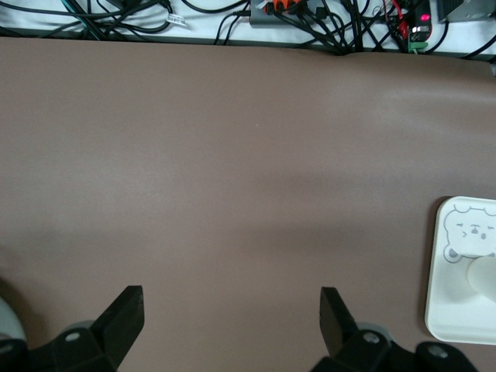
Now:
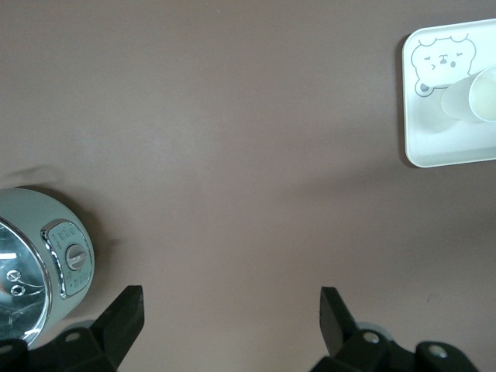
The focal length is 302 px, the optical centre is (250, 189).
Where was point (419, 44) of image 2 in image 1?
[454, 209]
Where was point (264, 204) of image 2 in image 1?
[259, 346]
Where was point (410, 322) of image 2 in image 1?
out of view
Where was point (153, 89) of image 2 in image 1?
[163, 188]
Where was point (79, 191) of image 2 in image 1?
[35, 285]
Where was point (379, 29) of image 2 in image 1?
[417, 183]
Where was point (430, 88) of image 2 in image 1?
[458, 255]
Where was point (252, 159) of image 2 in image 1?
[257, 291]
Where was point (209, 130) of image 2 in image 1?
[216, 249]
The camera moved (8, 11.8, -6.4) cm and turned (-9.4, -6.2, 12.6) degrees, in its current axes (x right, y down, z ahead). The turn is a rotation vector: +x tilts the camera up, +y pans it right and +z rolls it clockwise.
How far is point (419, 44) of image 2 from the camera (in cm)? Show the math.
Match in image 1: (454, 209)
Lens distortion: small
Without the rotation = (454, 209) rotated by (9.4, 6.2, -12.6) degrees = (503, 106)
Parallax in x = 503 − 419 = 84 px
Pixels from centre = 503 − 250 = 253 px
Depth = (focal length × move right − pixels from centre × move ahead) / parallax = (302 × 8 − 253 × (-6.4)) / 84 = (2416 − (-1619.2)) / 84 = 4035.2 / 84 = 48.0 cm
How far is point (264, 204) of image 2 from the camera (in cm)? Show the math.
Match in image 1: (259, 346)
Lens distortion: small
Without the rotation = (259, 346) rotated by (9.4, 6.2, -12.6) degrees = (317, 281)
Parallax in y = 281 − 204 = 77 px
Pixels from centre = 281 − 189 = 92 px
Depth = (focal length × move down − pixels from centre × move ahead) / parallax = (302 × 11.8 − 92 × (-6.4)) / 77 = (3563.6 − (-588.8)) / 77 = 4152.4 / 77 = 53.9 cm
